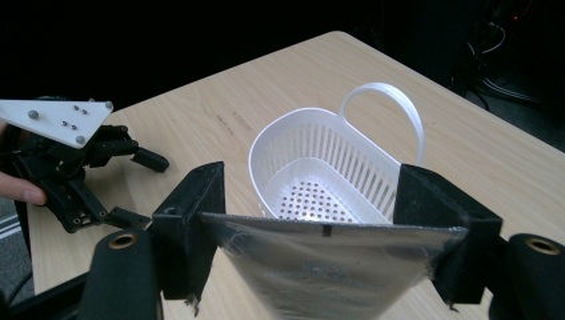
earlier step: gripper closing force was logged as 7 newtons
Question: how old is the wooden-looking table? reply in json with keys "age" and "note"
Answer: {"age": null, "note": "can't tell the table's age from a photo"}

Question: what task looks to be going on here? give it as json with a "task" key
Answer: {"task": "probably putting a silvery plastic packet into the white basket"}

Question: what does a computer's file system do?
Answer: it organizes how files are stored and found on a drive.

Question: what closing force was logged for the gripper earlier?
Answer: 7 newtons

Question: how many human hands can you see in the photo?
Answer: there's one hand partly visible at the left edge.

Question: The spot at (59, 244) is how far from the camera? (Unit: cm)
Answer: 31.1 cm.

